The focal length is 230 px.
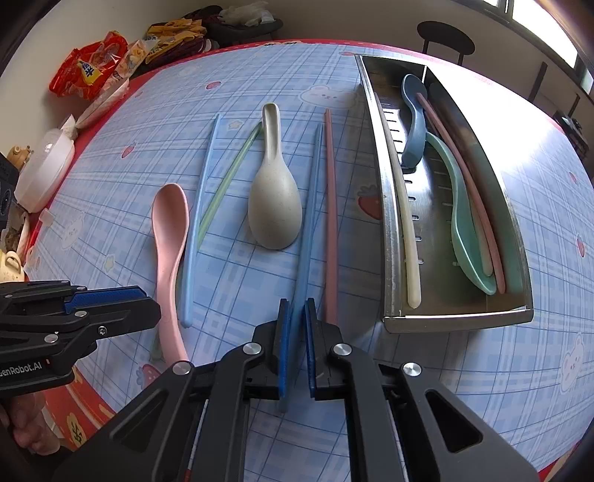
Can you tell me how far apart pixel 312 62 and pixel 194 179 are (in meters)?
0.26

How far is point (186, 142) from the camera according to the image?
213mm

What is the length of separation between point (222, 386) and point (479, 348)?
0.501ft

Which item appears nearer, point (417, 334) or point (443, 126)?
point (417, 334)

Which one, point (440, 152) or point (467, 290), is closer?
point (467, 290)

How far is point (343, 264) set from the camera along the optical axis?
0.458 ft

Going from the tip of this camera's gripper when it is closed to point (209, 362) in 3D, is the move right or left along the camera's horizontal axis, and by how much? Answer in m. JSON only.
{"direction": "left", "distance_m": 0.056}

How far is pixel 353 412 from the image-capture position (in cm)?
5.0

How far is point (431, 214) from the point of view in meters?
0.14

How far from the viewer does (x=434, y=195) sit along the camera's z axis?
0.15 meters

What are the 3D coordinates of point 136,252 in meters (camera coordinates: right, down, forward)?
(-0.139, 0.005, 0.165)

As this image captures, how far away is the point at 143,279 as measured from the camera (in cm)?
15.4

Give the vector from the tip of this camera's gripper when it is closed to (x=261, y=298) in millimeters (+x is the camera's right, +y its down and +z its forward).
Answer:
(-22, -4, 8)

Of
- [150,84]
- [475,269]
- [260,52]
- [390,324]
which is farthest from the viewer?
[150,84]

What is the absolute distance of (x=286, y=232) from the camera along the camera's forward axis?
145 mm

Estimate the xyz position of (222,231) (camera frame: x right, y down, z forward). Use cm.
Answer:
(-5.3, -1.1, 16.1)

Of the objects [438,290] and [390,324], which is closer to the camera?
[390,324]

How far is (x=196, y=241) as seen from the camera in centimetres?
15.6

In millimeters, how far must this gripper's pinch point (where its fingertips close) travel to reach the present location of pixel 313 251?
38

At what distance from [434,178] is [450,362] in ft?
0.46

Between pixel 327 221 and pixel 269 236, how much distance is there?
0.04 meters

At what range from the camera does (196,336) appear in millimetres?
132

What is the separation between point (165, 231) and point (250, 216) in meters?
0.07

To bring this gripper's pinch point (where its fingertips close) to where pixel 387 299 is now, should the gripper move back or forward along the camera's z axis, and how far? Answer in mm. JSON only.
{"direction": "back", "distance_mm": 40}

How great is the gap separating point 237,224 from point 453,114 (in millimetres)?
217

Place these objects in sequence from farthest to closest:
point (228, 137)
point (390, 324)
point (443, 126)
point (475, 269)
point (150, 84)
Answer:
point (150, 84) > point (228, 137) > point (443, 126) > point (475, 269) > point (390, 324)

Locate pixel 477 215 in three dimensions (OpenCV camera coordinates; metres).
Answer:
(0.128, -0.022, 0.122)
